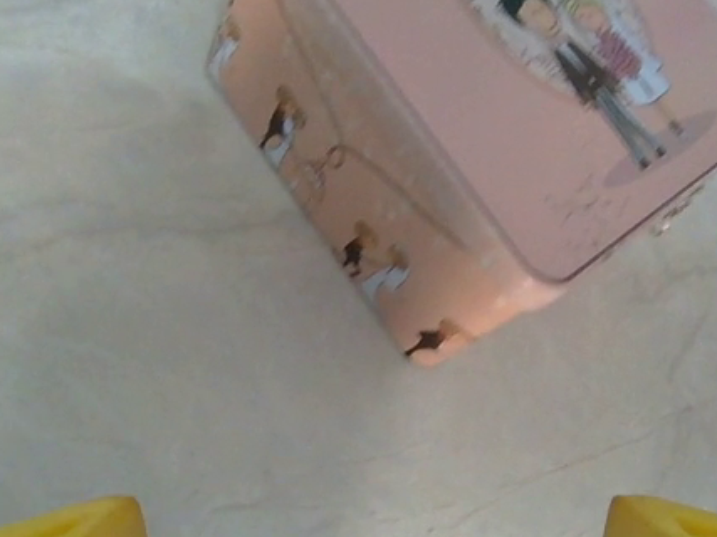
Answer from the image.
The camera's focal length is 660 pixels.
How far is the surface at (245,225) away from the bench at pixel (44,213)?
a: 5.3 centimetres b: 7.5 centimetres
b
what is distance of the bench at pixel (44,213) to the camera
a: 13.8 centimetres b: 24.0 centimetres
b
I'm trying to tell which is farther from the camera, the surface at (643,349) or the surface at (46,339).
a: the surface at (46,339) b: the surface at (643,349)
b
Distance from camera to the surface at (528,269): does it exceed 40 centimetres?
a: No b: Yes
a
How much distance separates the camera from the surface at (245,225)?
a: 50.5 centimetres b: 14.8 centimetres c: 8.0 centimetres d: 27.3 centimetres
d
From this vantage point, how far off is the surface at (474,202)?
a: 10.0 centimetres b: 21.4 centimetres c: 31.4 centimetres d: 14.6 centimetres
b
